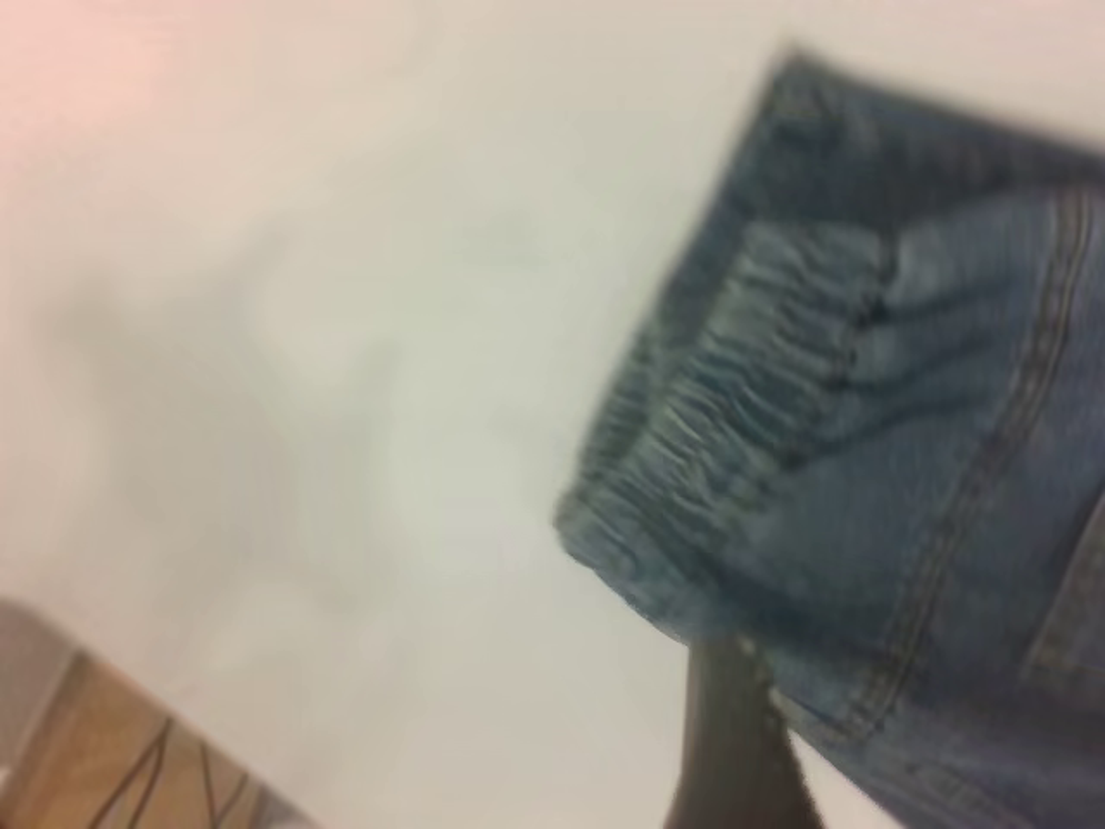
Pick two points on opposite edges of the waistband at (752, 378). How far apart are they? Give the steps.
True span ≈ 20.2 cm
Opposite edges: (605, 577), (949, 112)
Span in pixels = √((949 - 605)² + (577 - 112)²) = 578 px
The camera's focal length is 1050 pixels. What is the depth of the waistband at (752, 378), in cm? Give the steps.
Depth = focal length · true span / span in pixels = 1050 · 20.2 / 578 = 36.7 cm
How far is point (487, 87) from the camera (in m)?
0.403
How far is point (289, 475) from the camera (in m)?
0.430
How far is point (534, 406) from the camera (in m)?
0.404
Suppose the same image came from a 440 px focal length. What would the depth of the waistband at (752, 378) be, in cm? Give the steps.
Depth = focal length · true span / span in pixels = 440 · 20.2 / 578 = 15.4 cm
